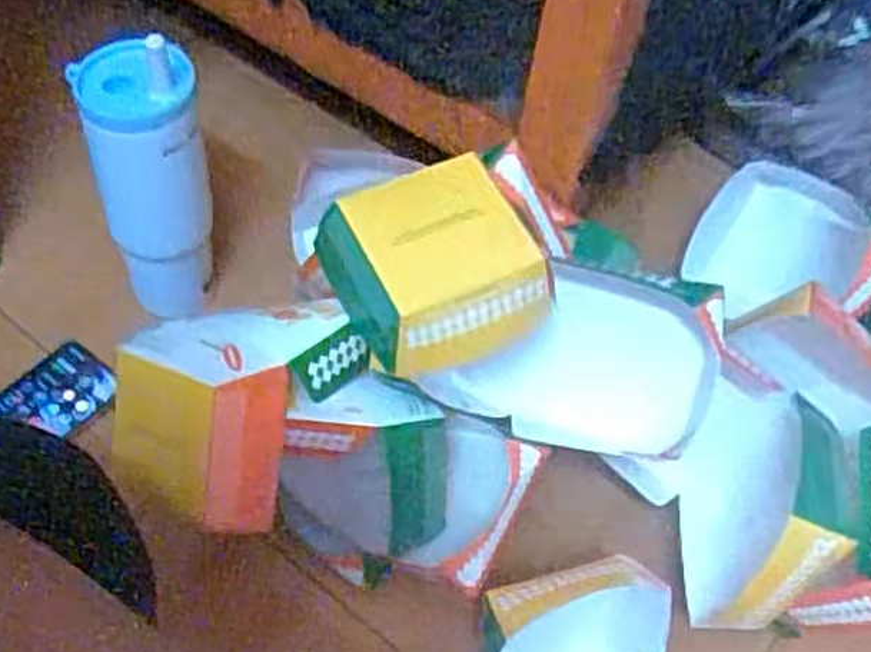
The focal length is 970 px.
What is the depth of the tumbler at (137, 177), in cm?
74.7
